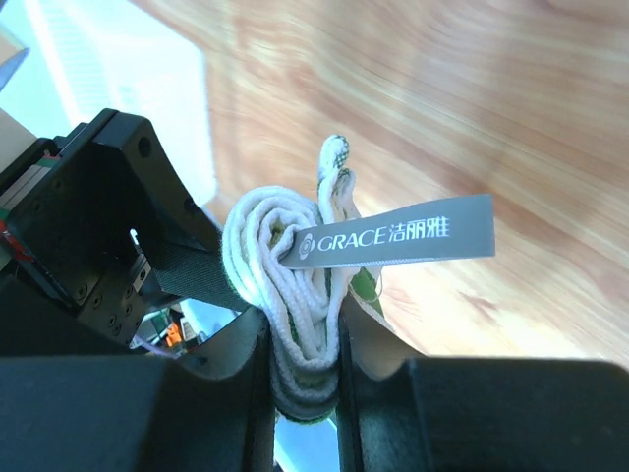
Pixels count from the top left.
What depth does the camera see the spot at [226, 52] at?
The range from the camera to the spot at [226, 52] is 353 millimeters.
Guess how far the spot at [109, 75] is from the lens.
The spot at [109, 75] lies at roughly 338 millimeters from the camera.
What distance separates the spot at [415, 173] from the camera?
Along the camera's viewing axis, the spot at [415, 173] is 227 millimeters out.
Let me know whether the spot at [467, 27] is farther from the camera than 71 millimeters.
Yes
Looking at this photo, what's the depth of the spot at [396, 36]?
In this image, the depth of the spot at [396, 36] is roughly 202 millimeters.
